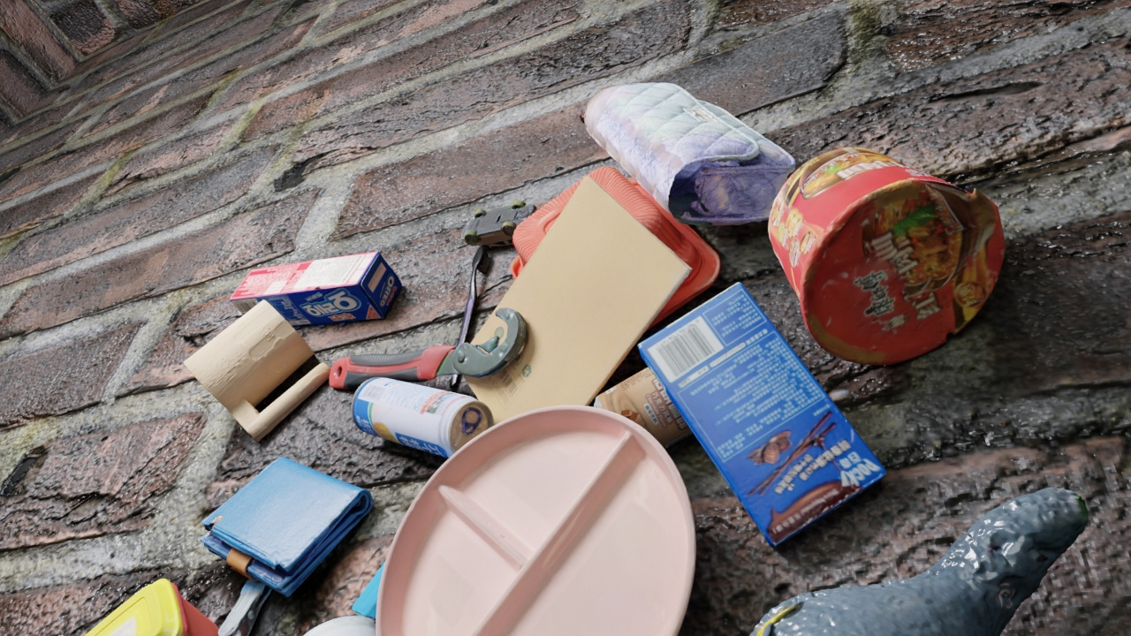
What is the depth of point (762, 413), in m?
0.521
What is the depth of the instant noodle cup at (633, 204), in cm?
73.6
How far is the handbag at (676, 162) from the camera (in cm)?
74.9
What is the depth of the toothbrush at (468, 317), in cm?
81.5
